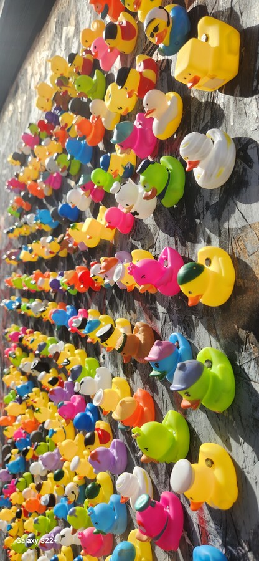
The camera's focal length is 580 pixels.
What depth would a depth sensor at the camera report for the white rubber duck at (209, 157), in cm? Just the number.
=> 44.4
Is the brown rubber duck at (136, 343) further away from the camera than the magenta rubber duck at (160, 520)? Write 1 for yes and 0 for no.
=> 1
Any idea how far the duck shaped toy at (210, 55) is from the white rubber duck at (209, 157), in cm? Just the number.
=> 7.9
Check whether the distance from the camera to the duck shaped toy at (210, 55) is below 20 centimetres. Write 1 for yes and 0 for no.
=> 0
